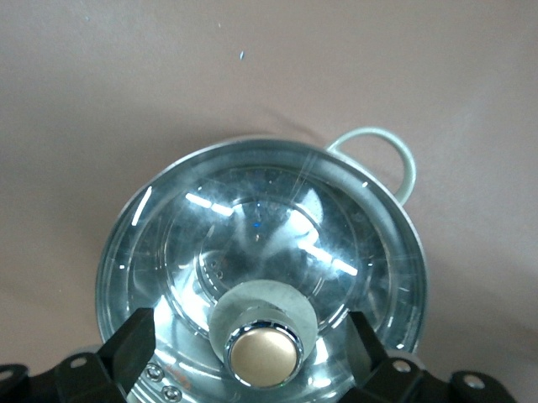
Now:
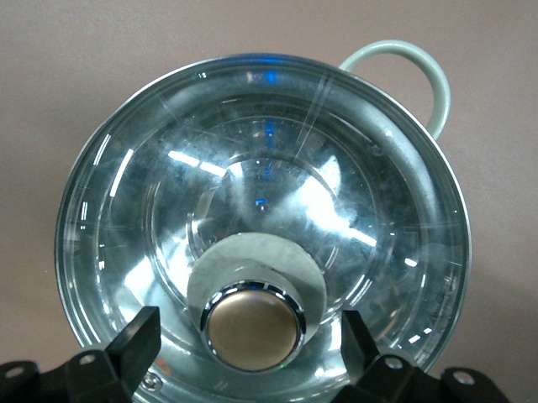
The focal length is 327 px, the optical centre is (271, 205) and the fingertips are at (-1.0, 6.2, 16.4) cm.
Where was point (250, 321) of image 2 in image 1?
[262, 350]
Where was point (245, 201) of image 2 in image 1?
[246, 237]
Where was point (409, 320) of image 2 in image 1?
[384, 337]
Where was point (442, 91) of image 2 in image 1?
[410, 168]
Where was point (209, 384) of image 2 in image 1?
[224, 397]
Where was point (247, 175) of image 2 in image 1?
[249, 215]
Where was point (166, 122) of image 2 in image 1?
[190, 182]
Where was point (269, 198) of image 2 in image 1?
[267, 235]
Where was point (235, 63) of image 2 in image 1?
[246, 144]
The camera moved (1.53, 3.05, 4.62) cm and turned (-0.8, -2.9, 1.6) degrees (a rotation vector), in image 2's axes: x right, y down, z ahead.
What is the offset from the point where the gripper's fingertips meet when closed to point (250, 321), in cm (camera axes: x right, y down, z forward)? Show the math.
In image 1: (262, 350)
Lens distortion: small
With the camera's turn undone = (262, 350) rotated by (0.8, 2.9, -1.6) degrees = (283, 345)
Disparity in x = 283 - 250 = 33 px
Pixels from centre = 283 - 271 = 12 px
Depth = (focal length × move right - pixels from centre × move ahead) / disparity = (327 × 1.53 - 12 × 4.62) / 33 = (500.31 - 55.44) / 33 = 444.87 / 33 = 13.5 cm
Right of the camera = (x - centre x) × depth / focal length = (250 - 271) × 13.5 / 327 = -0.9 cm
Down from the camera = (y - centre y) × depth / focal length = (321 - 205) × 13.5 / 327 = 4.8 cm
Offset = (right, down, depth) - fingertips = (-0.9, 4.8, 13.5) - (-1.0, 6.2, 16.4) = (0.1, -1.4, -2.9) cm
Would closing now pinch that exact spot? maybe
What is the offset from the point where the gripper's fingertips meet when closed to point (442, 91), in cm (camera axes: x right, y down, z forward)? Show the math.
In image 1: (410, 168)
Lens distortion: small
With the camera's turn undone = (410, 168) rotated by (0.8, 2.9, -1.6) degrees = (429, 158)
Disparity in y = 158 - 91 = 67 px
Pixels from centre = 158 - 205 = -47 px
Depth = (focal length × move down - pixels from centre × move ahead) / disparity = (327 × 3.05 - (-47) × 4.62) / 67 = (997.35 - (-217.14)) / 67 = 1214.49 / 67 = 18.1 cm
Right of the camera = (x - centre x) × depth / focal length = (442 - 271) × 18.1 / 327 = 9.5 cm
Down from the camera = (y - centre y) × depth / focal length = (91 - 205) × 18.1 / 327 = -6.3 cm
Offset = (right, down, depth) - fingertips = (9.5, -6.3, 18.1) - (-1.0, 6.2, 16.4) = (10.5, -12.5, 1.7) cm
Would closing now pinch that exact spot? no
